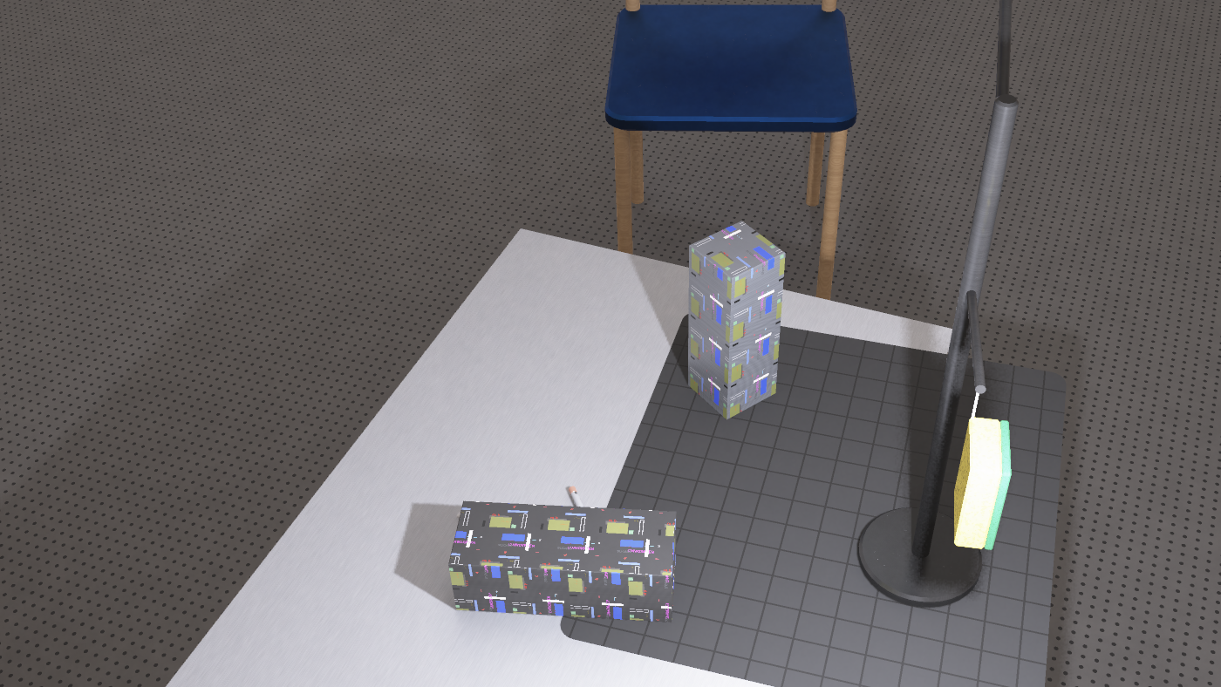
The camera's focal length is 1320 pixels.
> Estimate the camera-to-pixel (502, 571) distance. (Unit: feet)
4.0 ft
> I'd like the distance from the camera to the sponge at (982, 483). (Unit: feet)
3.1 ft
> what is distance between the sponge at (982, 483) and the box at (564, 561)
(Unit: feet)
1.4 ft
